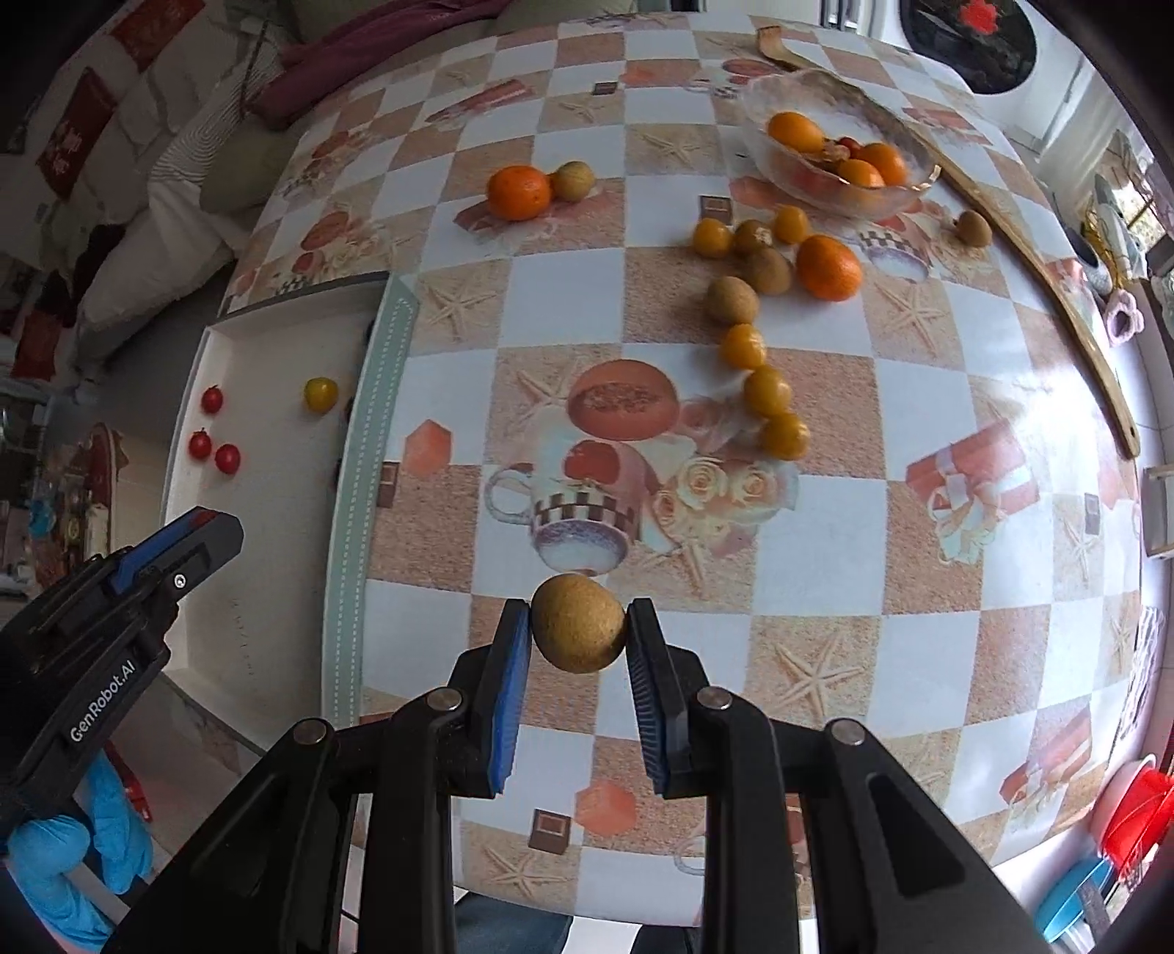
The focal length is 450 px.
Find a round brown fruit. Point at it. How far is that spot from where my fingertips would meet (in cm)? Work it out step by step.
Where the fingertips would meet: pixel (580, 625), depth ≈ 12.9 cm
Round brown fruit: pixel (578, 622), depth ≈ 10.7 cm
Ahead = object depth - fingertip depth = 10.7 - 12.9 = -2.2 cm
Right of the fingertips ≈ -0.1 cm
Down from the fingertips ≈ -0.7 cm
Total distance = √(ahead² + right² + down²) = √((-2.2)² + (-0.1)² + (-0.7)²) = 2.3 cm
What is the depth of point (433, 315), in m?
0.245
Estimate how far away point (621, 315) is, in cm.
21.9
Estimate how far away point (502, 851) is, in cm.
18.6
